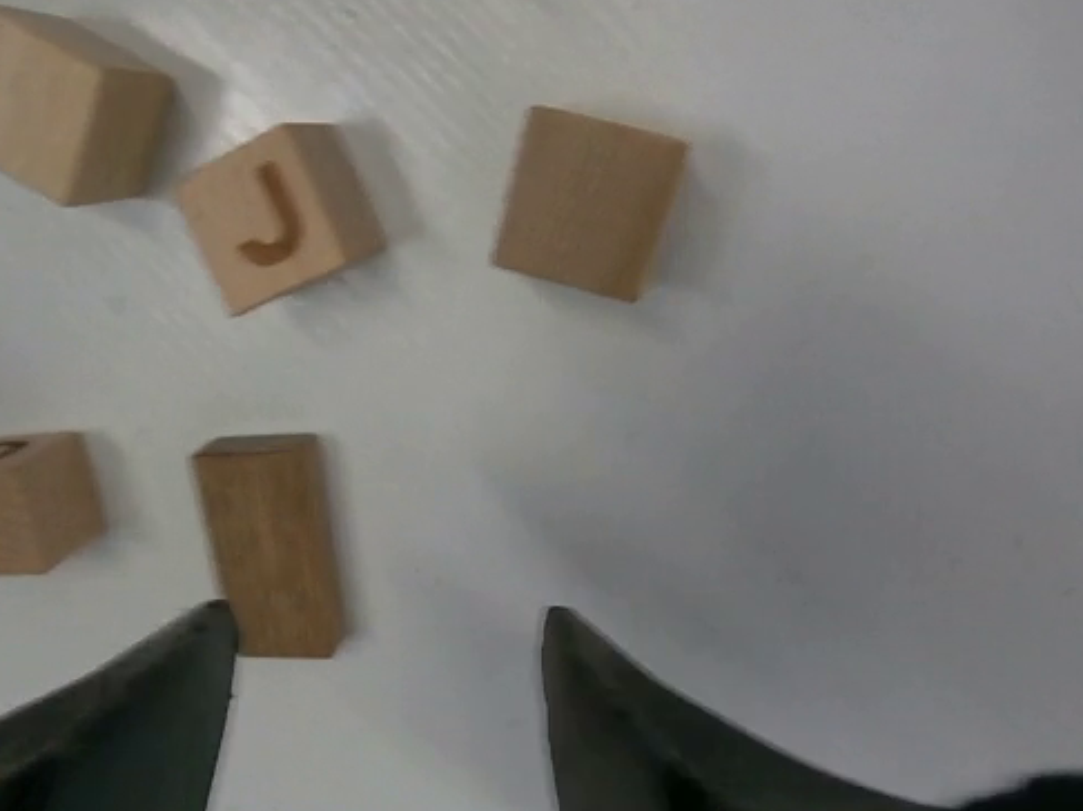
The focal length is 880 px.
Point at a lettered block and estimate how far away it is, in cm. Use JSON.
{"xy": [277, 212], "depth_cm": 17.5}
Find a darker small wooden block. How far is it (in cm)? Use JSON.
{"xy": [261, 484], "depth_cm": 21.8}
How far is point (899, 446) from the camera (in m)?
0.193
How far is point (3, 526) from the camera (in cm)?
22.3
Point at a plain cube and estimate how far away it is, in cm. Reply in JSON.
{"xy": [59, 108], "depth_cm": 17.7}
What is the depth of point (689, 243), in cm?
18.7
